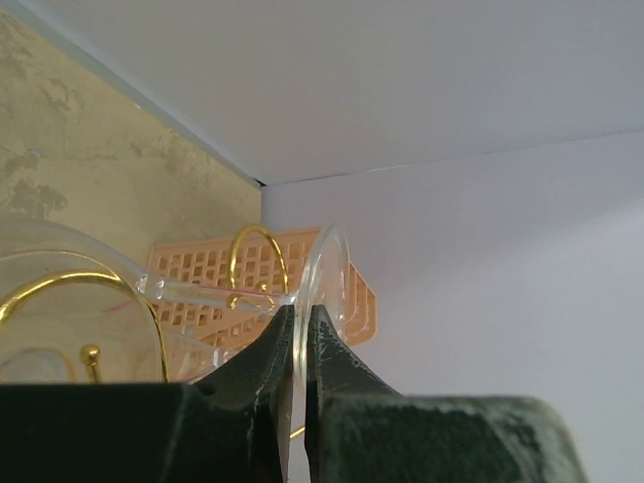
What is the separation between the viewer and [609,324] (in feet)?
2.460

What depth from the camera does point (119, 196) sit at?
0.549 m

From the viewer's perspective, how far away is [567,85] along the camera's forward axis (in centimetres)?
63.6

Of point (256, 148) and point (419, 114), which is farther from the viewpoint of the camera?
point (256, 148)

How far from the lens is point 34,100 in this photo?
1.462 ft

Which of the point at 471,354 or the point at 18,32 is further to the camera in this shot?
the point at 471,354

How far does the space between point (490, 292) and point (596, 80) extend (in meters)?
0.421

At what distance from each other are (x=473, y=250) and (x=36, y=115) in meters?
0.774

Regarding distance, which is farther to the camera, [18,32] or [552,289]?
[552,289]

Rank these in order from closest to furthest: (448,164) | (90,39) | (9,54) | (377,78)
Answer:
(9,54) → (90,39) → (377,78) → (448,164)

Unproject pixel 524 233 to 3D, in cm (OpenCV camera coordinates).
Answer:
(42.0, -1.6, 82.2)

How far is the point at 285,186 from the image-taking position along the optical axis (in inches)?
39.79

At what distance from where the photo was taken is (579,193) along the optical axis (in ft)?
2.624

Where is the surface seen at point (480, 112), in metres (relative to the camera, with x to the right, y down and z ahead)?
(0.285, -0.231, 0.712)

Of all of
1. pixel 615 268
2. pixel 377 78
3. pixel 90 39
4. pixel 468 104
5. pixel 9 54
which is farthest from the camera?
pixel 615 268

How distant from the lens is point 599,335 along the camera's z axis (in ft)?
2.469

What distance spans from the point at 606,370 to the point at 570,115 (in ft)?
1.585

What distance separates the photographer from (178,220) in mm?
666

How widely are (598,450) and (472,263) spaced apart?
0.410m

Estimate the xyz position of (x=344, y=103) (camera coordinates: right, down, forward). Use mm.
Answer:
(37, -234, 679)

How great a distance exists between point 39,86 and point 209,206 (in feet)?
1.122

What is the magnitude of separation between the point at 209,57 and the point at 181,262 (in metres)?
0.290

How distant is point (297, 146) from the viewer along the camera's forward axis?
828 mm
